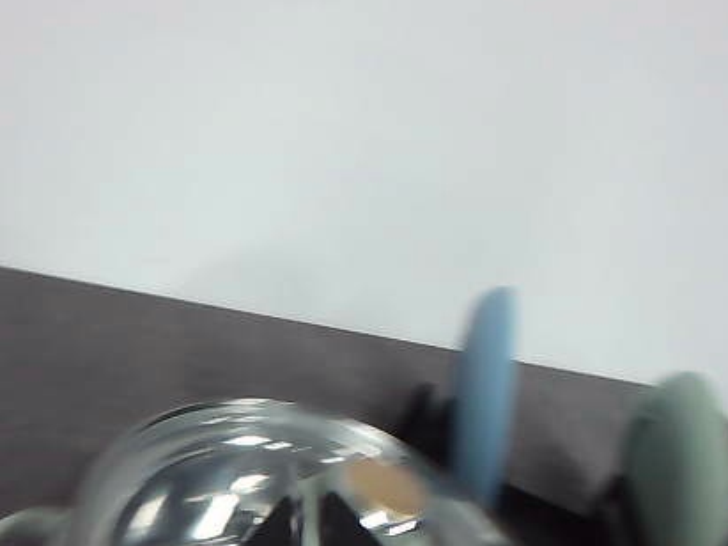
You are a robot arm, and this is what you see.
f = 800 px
the surface at (73,298)–the surface at (555,183) distance: 52.3 centimetres
nearest to cam (the surface at (94,240)|the surface at (555,183)): The surface at (94,240)
the surface at (319,305) depth: 89.2 centimetres
the surface at (144,64) depth (from camera): 69.0 centimetres
depth reading for the surface at (402,87): 78.4 centimetres
